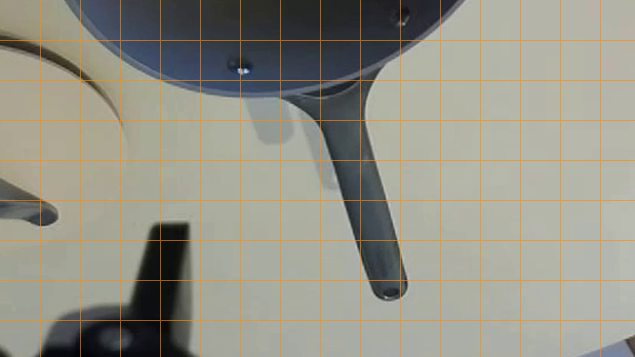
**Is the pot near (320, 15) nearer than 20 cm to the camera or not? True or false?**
False.

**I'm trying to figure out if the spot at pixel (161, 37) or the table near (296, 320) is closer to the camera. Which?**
The spot at pixel (161, 37).

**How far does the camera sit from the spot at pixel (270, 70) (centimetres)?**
43.3 cm.

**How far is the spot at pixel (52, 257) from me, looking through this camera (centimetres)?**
64.4 cm.

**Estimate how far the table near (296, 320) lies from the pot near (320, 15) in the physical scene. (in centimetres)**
40.5 cm.

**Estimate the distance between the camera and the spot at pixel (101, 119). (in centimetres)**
53.4 cm.

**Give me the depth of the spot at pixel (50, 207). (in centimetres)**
58.0 cm.

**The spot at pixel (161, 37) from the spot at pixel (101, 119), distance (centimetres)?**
14.5 cm.

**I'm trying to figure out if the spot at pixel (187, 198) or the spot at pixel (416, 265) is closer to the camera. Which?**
The spot at pixel (187, 198).

